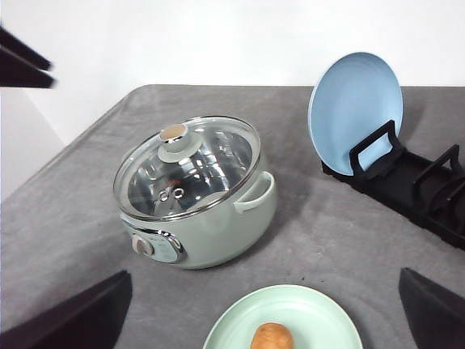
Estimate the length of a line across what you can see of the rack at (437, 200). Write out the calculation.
Actual span ≈ 12.6 cm
Edge pixels: (418, 224), (459, 152)
Span in pixels = √((459 − 418)² + (224 − 152)²) = 83 px
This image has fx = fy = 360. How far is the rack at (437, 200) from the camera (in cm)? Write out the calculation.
Distance from the camera = focal length × actual span ÷ span in pixels = 360 × 12.6 ÷ 83 = 54.7 cm
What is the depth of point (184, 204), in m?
0.61
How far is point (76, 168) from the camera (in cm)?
90.0
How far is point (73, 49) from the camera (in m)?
1.20
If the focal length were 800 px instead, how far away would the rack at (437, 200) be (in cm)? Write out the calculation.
Distance from the camera = focal length × actual span ÷ span in pixels = 800 × 12.6 ÷ 83 = 121.4 cm
